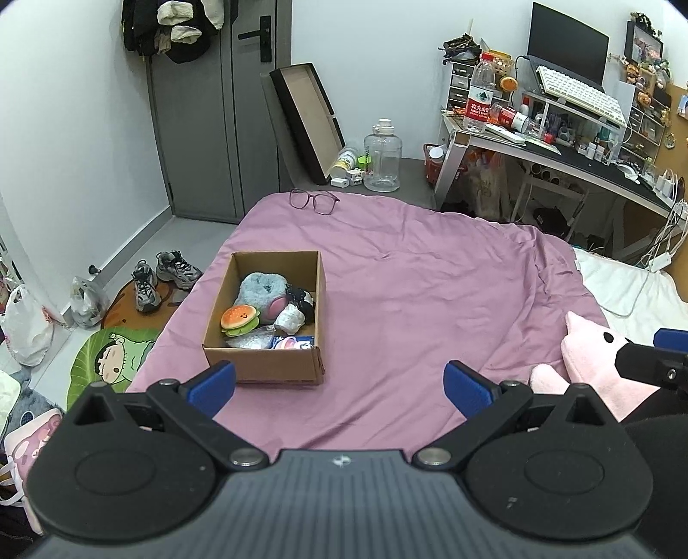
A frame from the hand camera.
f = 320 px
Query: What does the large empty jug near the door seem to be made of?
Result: It seems to be made of clear plastic or glass.
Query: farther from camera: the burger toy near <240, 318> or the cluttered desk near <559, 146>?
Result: The cluttered desk.
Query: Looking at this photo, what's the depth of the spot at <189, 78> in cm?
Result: Roughly 115.1 centimetres.
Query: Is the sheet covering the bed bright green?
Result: No, it's mauve.
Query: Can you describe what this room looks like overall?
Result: It is a lived-in bedroom with a large bed in the middle and a cluttered computer desk at the back right. A grey door stands at the back left, with shoes and bags on the floor nearby. Dark gripper parts with blue pads fill the bottom of the view.
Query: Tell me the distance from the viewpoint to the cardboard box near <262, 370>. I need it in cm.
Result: Roughly 41.9 centimetres.
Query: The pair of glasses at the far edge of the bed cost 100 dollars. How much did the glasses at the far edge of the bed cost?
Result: The glasses cost 100 dollars.
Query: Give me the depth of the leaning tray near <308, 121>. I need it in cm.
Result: Roughly 97.9 centimetres.
